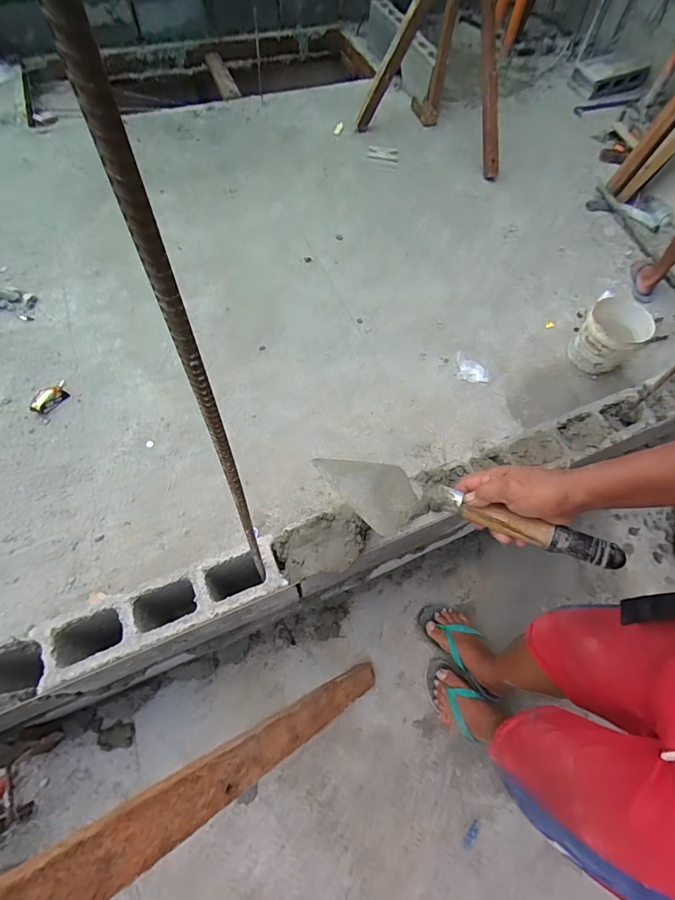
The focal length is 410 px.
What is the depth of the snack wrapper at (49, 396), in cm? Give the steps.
Endpoints: (29, 409), (65, 385)
True size ≈ 13.6 cm
Size in pixels = √((65 - 29)² + (409 - 385)²) = 43 px
Distance from the camera = focal length · true size / size in pixels = 410 · 13.6 / 43 = 129.7 cm
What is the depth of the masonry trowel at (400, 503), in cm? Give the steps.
Endpoints: (313, 460), (625, 563)
True size ≈ 40.0 cm
Size in pixels = √((625 - 313)² + (563 - 460)²) = 329 px
Distance from the camera = focal length · true size / size in pixels = 410 · 40.0 / 329 = 49.8 cm
